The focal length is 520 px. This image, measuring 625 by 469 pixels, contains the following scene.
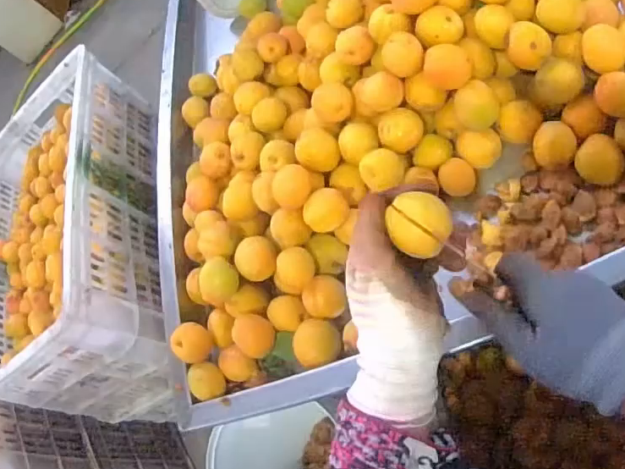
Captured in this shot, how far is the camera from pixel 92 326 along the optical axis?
22.39 inches

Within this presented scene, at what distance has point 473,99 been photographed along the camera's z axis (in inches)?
17.59

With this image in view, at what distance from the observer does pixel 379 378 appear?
1.043ft

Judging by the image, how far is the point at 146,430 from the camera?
1014 mm

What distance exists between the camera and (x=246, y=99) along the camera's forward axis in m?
0.595

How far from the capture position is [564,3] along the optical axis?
395 millimetres

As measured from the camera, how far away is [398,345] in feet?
1.018

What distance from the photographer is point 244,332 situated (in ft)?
1.704

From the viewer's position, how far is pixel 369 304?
12.46 inches
